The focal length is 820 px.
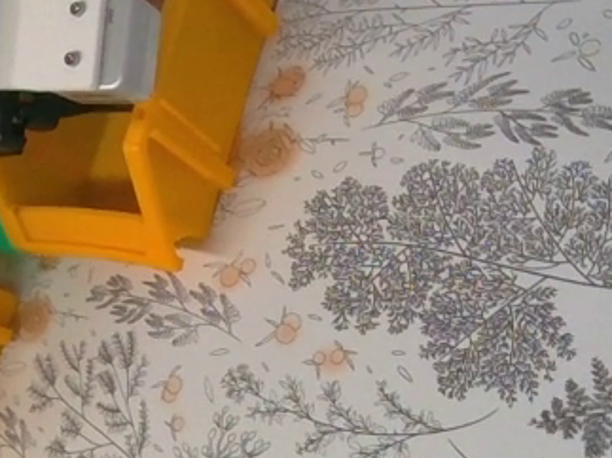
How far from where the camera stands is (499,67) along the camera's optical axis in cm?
37.4

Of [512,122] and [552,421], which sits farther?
[512,122]

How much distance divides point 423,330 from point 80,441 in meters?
0.193

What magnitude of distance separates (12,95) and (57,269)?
0.139 m

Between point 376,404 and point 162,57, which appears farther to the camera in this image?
point 162,57

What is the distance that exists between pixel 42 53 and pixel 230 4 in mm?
113

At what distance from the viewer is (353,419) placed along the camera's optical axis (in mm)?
342

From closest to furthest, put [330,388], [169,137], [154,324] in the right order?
[330,388] < [169,137] < [154,324]

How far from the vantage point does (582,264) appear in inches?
12.66

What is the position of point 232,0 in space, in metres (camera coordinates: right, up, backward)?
(-0.038, 0.113, -0.416)

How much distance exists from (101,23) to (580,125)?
197 millimetres

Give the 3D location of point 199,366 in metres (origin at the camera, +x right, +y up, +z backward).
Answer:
(-0.053, -0.067, -0.392)

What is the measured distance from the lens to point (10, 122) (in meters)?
0.359

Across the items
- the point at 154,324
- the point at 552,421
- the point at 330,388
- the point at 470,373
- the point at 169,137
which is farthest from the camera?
the point at 154,324

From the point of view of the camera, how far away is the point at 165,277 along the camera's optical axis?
42.4cm

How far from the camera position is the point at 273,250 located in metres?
0.397

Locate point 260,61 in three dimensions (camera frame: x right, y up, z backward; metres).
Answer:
(-0.026, 0.090, -0.450)

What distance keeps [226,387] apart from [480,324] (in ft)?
0.402

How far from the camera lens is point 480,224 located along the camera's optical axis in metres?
0.349

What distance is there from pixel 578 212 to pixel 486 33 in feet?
0.333

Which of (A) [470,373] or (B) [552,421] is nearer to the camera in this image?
(B) [552,421]

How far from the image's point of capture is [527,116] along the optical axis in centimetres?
35.8

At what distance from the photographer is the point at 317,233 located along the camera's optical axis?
387mm
